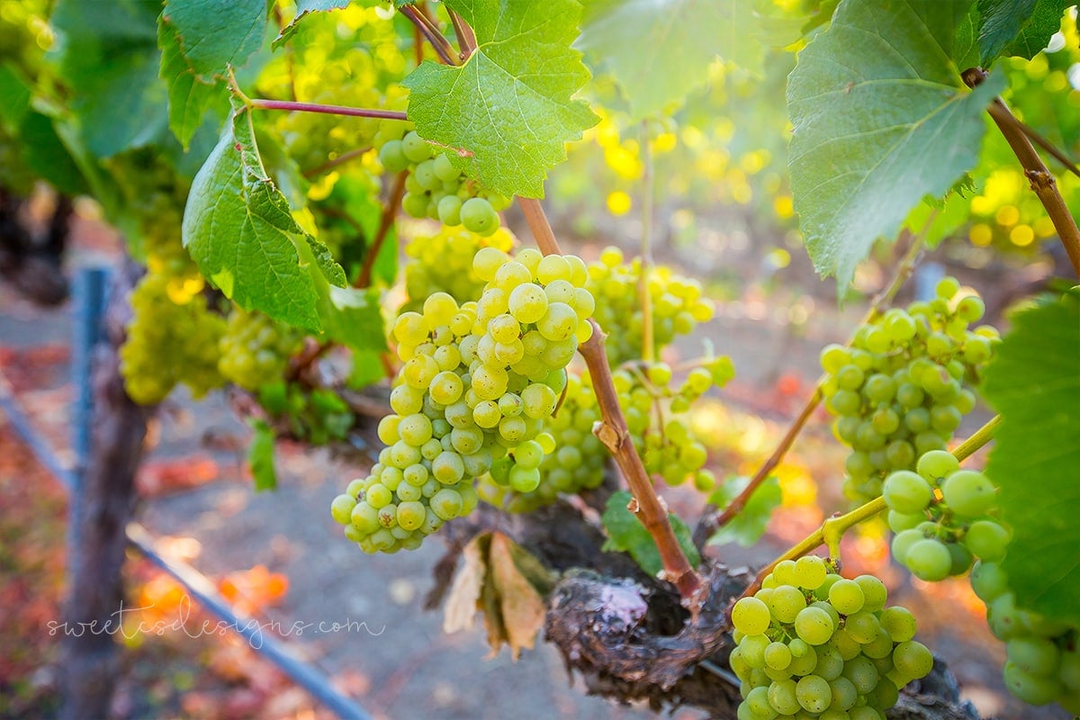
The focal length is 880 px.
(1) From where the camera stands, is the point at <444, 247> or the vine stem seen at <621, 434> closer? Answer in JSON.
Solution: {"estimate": "vine stem seen at <621, 434>"}
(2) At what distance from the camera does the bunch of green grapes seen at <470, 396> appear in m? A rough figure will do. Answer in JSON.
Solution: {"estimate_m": 0.38}
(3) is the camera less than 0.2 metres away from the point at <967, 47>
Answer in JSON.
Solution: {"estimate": false}
